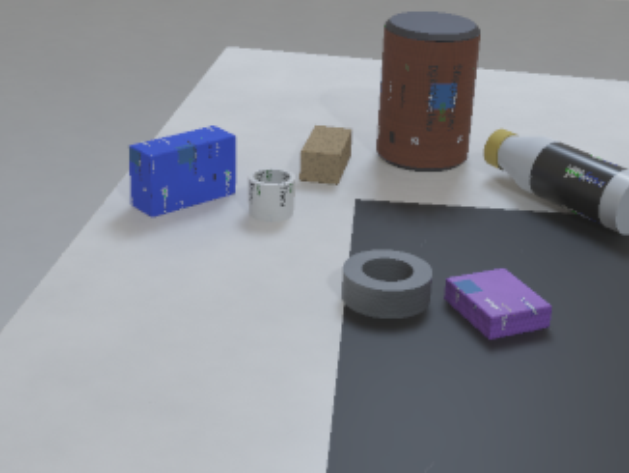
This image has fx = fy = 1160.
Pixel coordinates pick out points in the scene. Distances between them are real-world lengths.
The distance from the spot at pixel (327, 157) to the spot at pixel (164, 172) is 5 in.
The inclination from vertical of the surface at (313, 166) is 0°.
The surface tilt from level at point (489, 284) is 0°.
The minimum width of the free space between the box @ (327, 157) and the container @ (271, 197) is 2 in.
